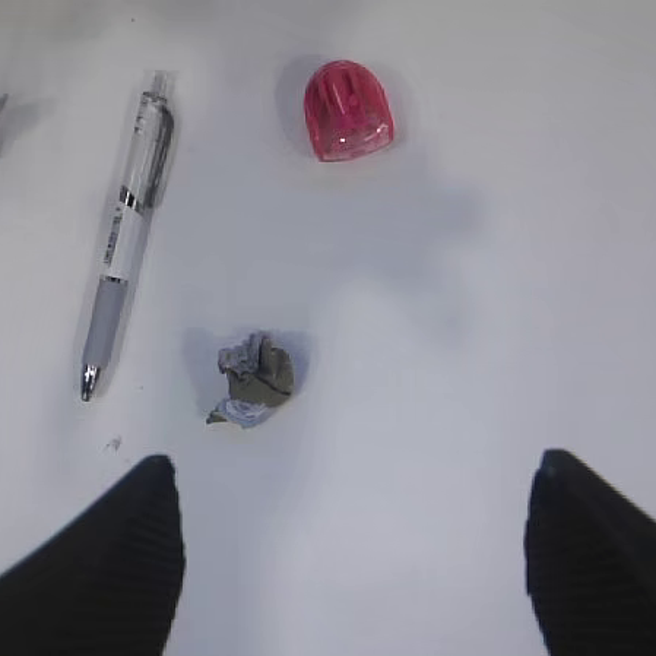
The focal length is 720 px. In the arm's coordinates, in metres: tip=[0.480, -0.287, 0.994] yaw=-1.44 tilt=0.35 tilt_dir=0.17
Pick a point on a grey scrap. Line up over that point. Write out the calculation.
Grey scrap: at (257, 365)
Going straight down, the gripper lands at: (348, 344)
Error right in the picture ~ -0.039 m
Error up in the picture ~ -0.006 m
Picture right, in the arm's axes = (cos(yaw), sin(yaw)) = (cos(-1.44), sin(-1.44)) = (0.130, -0.991)
Picture up, in the arm's axes = (-sin(yaw), cos(yaw)) = (0.991, 0.130)
Move = error right * picture right + error up * picture up = -0.039 * (0.130, -0.991) + (-0.006) * (0.991, 0.130) = (-0.011, 0.038) m
Goal = tip + move = (0.480, -0.287) + (-0.011, 0.038) = (0.469, -0.249) m
Distance to move = sqrt((-0.011)**2 + 0.038**2) = 0.040 m
Lined up already (within 0.02 m)? 0.040 >= 0.02, so no
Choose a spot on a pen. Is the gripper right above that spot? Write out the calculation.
Pen: at (154, 124)
Going straight down, the gripper lands at: (348, 344)
Error right in the picture ~ -0.086 m
Error up in the picture ~ 0.099 m
Picture right, in the arm's axes = (cos(yaw), sin(yaw)) = (cos(-1.44), sin(-1.44)) = (0.130, -0.991)
Picture up, in the arm's axes = (-sin(yaw), cos(yaw)) = (0.991, 0.130)
Move = error right * picture right + error up * picture up = -0.086 * (0.130, -0.991) + 0.099 * (0.991, 0.130) = (0.087, 0.098) m
Goal = tip + move = (0.480, -0.287) + (0.087, 0.098) = (0.567, -0.189) m
Distance to move = sqrt(0.087**2 + 0.098**2) = 0.131 m
Lined up (within 0.02 m)? 0.131 >= 0.02, so no
